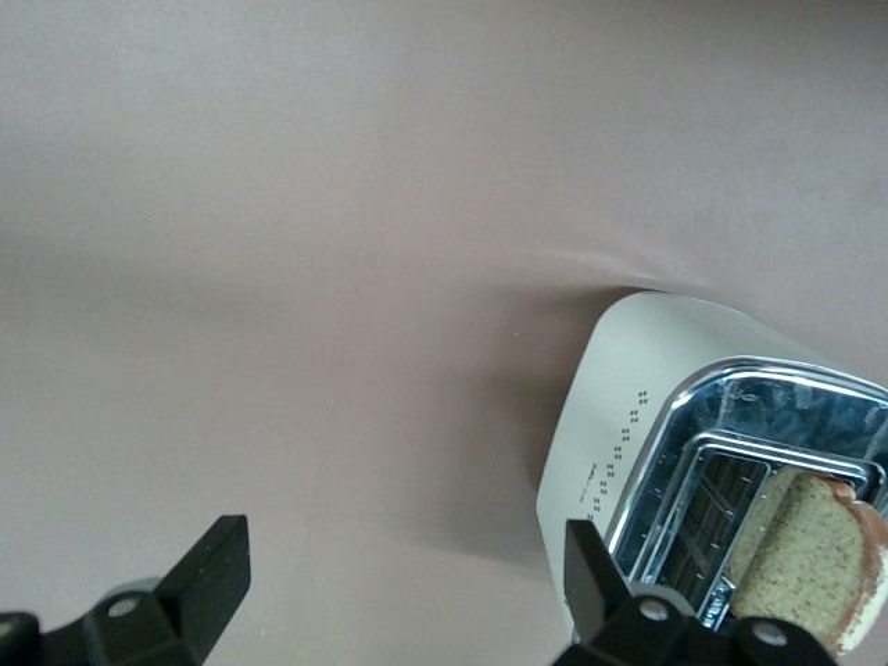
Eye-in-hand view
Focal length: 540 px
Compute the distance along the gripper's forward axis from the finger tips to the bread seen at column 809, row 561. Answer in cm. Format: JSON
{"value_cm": 12.5}
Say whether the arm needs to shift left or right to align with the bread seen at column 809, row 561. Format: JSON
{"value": "right"}
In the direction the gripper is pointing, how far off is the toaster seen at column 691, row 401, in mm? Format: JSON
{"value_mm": 127}
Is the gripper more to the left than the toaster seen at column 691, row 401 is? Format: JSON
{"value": true}
